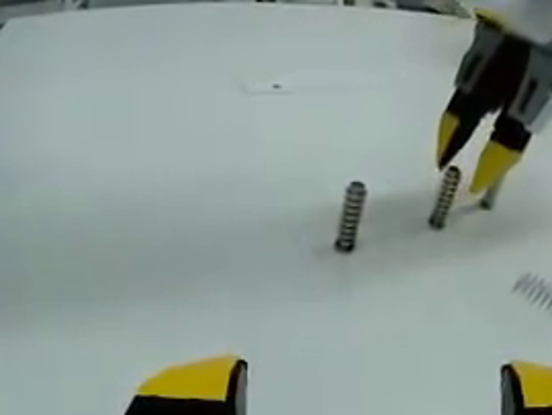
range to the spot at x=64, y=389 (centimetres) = 21.7
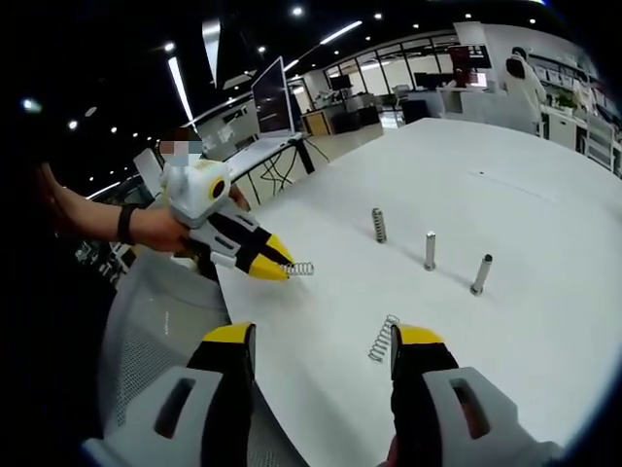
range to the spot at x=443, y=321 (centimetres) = 18.4
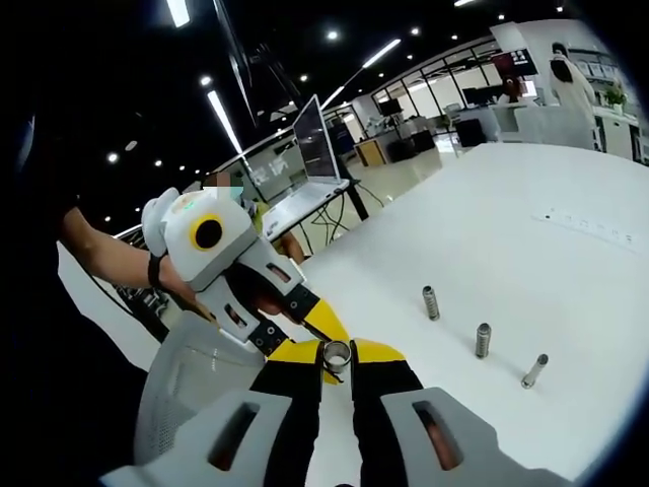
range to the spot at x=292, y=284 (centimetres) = 15.9
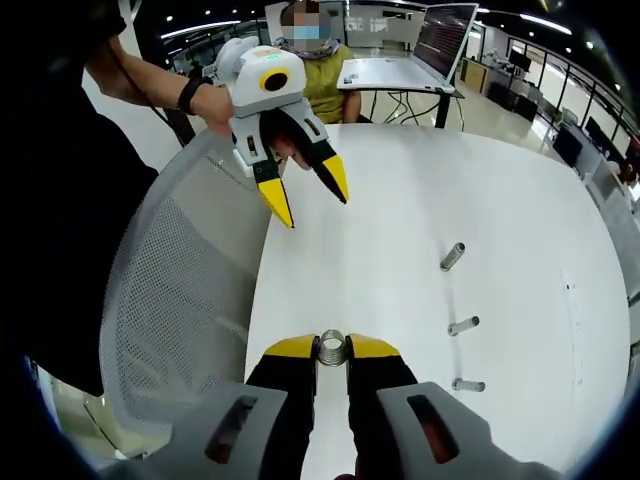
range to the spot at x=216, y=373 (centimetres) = 23.1
